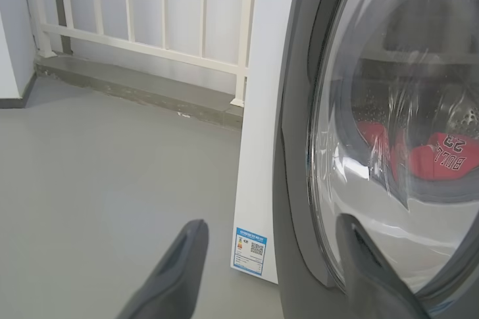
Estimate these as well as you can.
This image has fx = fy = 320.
If I drew a straight line from the small blue label to the white railing, how long would it be (cm)?
Roughly 99.9 cm
Does the small blue label have a width larger than 3.2 cm? Return a boolean.
True
Which one is more in the foreground, the white railing or the small blue label?
The small blue label
